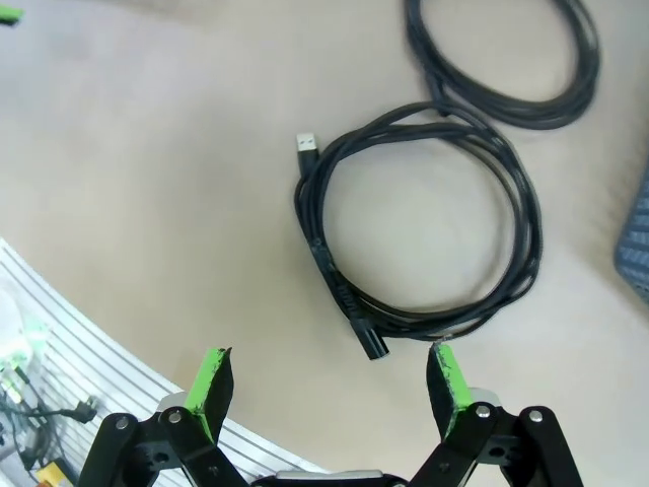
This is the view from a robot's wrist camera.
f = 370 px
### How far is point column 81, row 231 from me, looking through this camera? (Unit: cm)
28.9 cm

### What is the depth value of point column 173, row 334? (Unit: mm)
289 mm

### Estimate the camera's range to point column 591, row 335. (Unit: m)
0.247 m

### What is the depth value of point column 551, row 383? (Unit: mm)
257 mm

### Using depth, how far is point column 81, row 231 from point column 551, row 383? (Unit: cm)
43.9 cm

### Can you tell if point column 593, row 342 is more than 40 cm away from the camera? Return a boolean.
false

